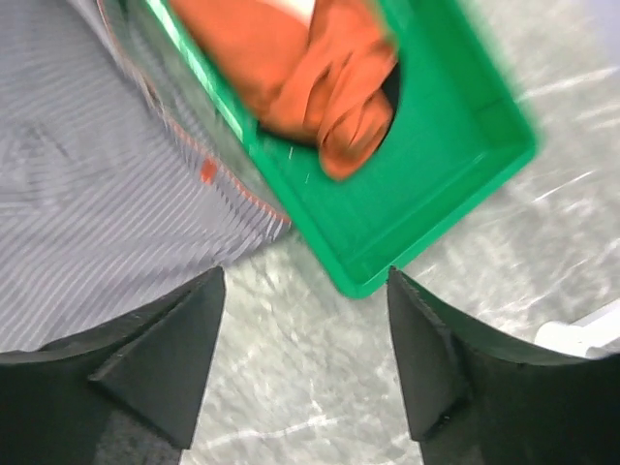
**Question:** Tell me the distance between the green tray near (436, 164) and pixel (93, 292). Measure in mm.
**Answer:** 333 mm

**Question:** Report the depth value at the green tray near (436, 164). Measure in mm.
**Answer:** 389 mm

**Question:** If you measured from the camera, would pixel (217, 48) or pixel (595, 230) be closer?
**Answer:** pixel (217, 48)

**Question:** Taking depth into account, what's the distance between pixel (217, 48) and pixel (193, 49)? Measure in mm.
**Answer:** 35 mm

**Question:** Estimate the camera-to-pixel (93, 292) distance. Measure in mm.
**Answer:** 298 mm

